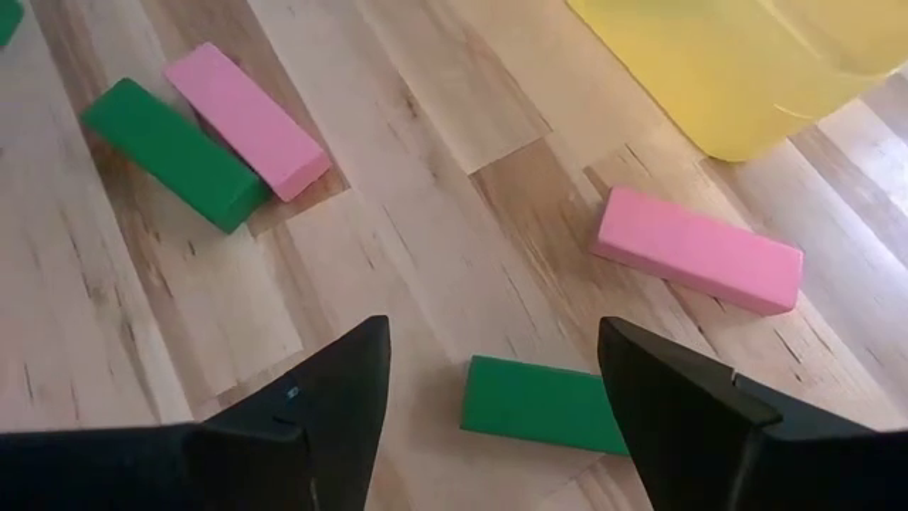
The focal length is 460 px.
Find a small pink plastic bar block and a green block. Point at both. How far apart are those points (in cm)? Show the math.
Small pink plastic bar block: pixel (698, 253), depth ≈ 16.7 cm
Green block: pixel (139, 125), depth ≈ 17.8 cm
Difference in the image plane ≈ 21.8 cm
Depth difference = 17.8 - 16.7 = 1.1 cm
Total distance = √(difference in the image plane² + depth difference²) = √(21.8² + 1.1²) = 21.8 cm
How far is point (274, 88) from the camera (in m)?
0.20
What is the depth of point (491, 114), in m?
0.20
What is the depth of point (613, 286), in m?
0.18
